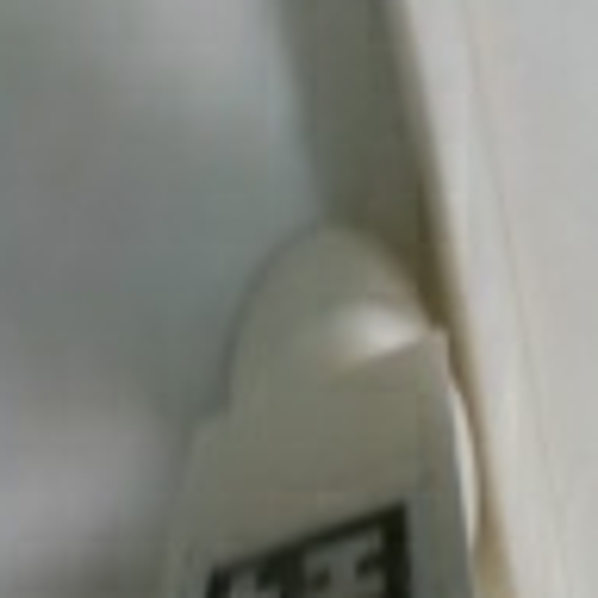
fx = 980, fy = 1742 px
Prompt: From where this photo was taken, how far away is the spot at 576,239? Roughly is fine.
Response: From the lens, the spot at 576,239 is about 13 centimeters away.

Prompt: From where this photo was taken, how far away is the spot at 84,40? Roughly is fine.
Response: From the lens, the spot at 84,40 is about 14 centimeters away.

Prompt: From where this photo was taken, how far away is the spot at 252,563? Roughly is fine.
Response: From the lens, the spot at 252,563 is about 10 centimeters away.

